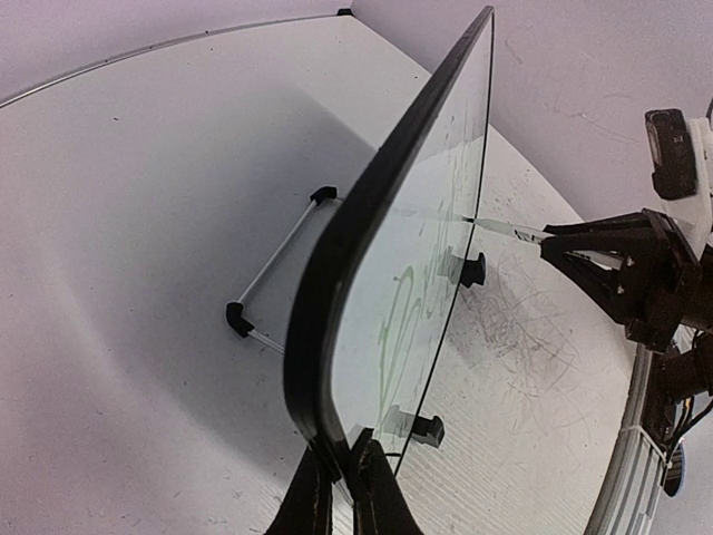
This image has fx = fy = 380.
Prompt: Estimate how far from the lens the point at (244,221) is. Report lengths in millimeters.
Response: 295 mm

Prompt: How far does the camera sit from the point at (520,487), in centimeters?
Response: 26.0 cm

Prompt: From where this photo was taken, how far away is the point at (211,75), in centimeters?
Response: 37.5 cm

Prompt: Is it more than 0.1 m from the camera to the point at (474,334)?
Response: Yes

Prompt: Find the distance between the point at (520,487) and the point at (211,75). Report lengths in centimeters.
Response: 51.4 cm

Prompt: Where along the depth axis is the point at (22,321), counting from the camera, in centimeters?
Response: 19.0 cm

